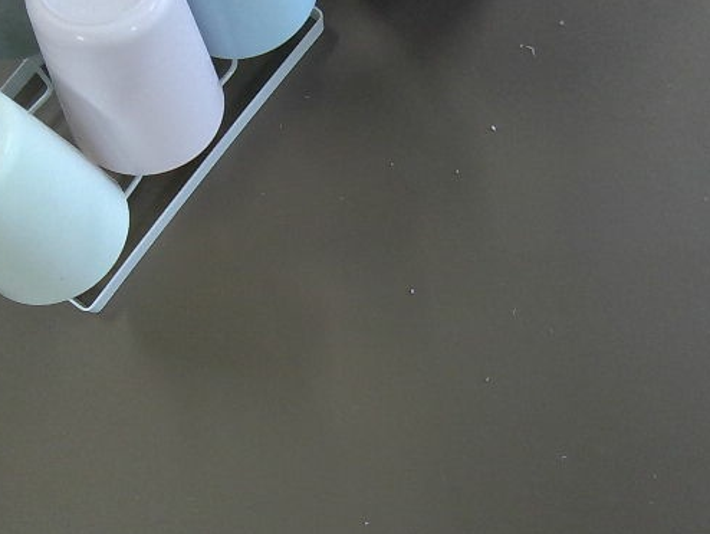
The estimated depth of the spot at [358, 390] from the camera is 387 mm.
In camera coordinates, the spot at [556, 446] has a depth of 383 mm.
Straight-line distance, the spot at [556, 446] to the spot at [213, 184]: 254 mm.
